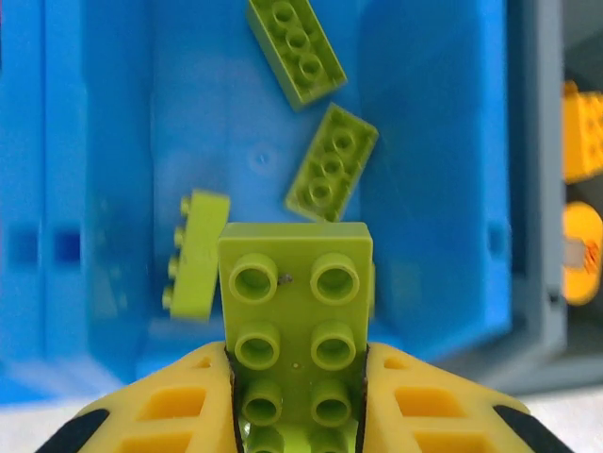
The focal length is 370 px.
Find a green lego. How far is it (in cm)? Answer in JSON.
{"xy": [285, 25], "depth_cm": 20.7}
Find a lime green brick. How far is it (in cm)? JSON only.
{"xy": [193, 269], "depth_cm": 18.7}
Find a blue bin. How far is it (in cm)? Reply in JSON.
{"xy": [166, 104], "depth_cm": 21.3}
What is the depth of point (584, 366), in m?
0.208
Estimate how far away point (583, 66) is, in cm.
25.7
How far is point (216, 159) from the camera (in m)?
0.219
